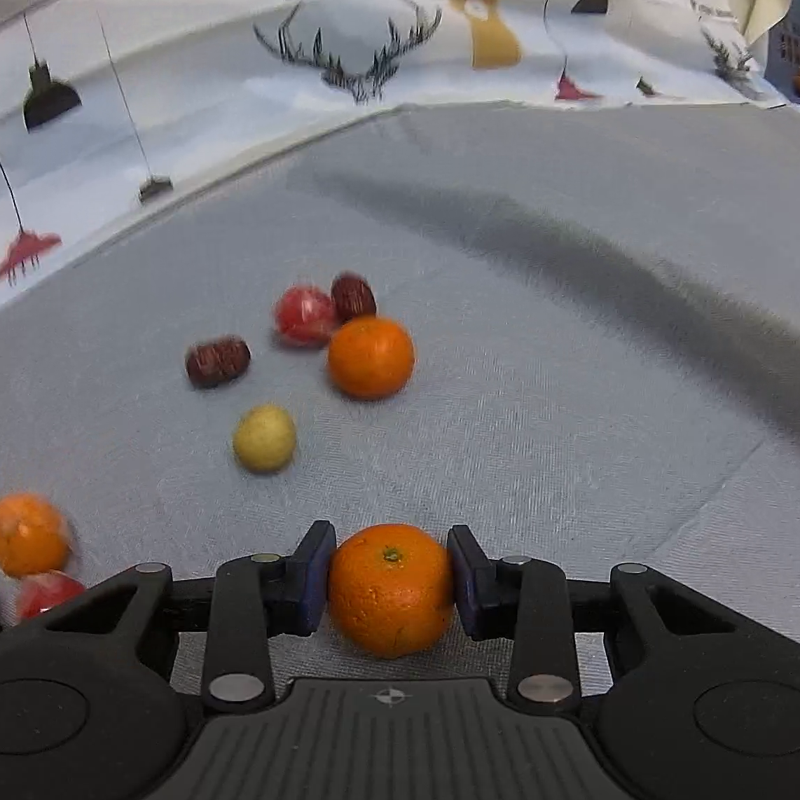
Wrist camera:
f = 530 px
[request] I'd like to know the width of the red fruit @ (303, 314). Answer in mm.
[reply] Roughly 29 mm
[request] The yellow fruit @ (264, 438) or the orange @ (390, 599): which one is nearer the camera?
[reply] The orange
